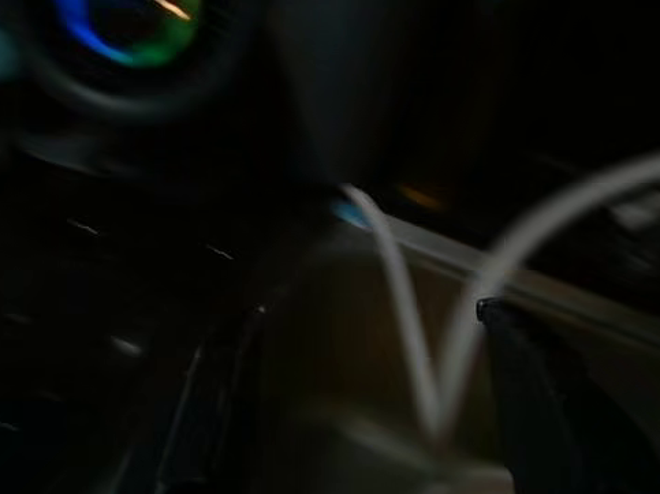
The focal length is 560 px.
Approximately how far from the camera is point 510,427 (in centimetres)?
9.2

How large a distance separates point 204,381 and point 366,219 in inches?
14.06

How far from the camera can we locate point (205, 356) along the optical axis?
0.086 metres

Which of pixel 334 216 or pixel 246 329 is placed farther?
pixel 334 216

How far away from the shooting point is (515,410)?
0.090 metres

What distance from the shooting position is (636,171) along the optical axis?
31.1 cm

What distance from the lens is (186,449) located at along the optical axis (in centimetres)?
6.8

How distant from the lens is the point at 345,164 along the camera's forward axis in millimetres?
408

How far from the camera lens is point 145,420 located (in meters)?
0.073

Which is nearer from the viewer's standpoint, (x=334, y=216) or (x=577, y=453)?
(x=577, y=453)

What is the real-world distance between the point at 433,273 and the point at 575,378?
0.348 metres

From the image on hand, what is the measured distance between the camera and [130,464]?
6.2 centimetres

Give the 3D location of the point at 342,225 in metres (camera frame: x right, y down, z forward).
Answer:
(0.009, -0.017, 0.425)

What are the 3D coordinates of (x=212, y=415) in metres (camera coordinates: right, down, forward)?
(-0.015, 0.022, 0.072)

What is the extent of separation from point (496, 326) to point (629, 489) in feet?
0.122

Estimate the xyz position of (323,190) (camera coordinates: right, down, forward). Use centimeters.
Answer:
(-0.5, -4.2, 41.2)

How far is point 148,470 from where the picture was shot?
0.064 metres

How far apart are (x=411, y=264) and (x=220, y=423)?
0.366 metres
